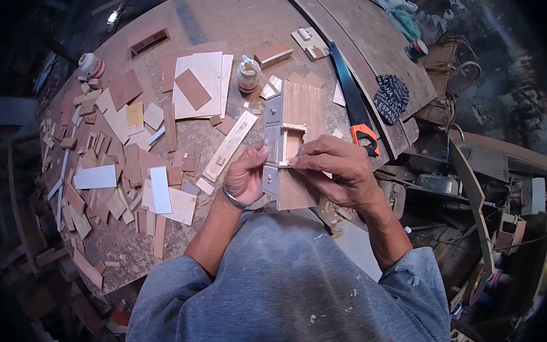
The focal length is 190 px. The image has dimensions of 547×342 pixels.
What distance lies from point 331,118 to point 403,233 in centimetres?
54.7

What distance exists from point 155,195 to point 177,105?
1.083 feet

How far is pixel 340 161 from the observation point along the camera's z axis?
0.202 m

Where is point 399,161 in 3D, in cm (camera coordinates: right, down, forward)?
(98.7, -7.9, 125.8)

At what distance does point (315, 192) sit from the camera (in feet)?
0.916

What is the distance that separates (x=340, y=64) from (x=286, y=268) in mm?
787

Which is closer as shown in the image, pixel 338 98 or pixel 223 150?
pixel 223 150

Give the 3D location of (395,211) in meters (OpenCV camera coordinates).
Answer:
(0.892, 0.288, 1.169)

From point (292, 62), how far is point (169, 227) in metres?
0.805

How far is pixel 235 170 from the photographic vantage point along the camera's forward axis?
0.966 ft

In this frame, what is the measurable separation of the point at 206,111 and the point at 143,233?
1.732 feet

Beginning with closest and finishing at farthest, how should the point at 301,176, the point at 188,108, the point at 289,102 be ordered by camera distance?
the point at 289,102, the point at 301,176, the point at 188,108

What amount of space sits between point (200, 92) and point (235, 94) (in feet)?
0.427

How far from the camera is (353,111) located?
715 millimetres

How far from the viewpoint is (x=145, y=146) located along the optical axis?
0.593 metres

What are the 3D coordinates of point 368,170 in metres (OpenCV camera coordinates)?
(0.108, -0.001, 0.197)

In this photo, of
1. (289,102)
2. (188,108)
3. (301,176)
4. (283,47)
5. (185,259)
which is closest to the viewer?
(289,102)

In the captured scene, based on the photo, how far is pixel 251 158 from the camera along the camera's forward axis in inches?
11.46

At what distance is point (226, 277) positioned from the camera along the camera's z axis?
0.727ft

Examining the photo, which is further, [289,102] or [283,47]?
[283,47]

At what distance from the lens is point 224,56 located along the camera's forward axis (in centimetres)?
62.8

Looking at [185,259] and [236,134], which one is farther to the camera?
[236,134]

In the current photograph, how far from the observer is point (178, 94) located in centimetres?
59.8
